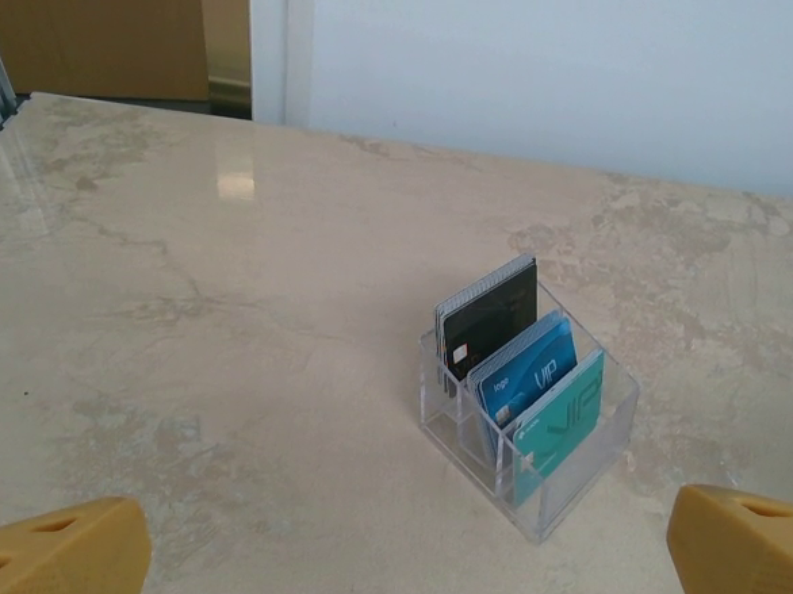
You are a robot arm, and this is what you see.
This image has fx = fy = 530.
L/R offset from the fingertips to the card holder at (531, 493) (millimeters; positive means right):
71
left/right shift for the teal card (millimeters; use signs: + is right):
88
the teal card camera depth (millimeters):
300
distance from camera to the card holder (millimeters):
289
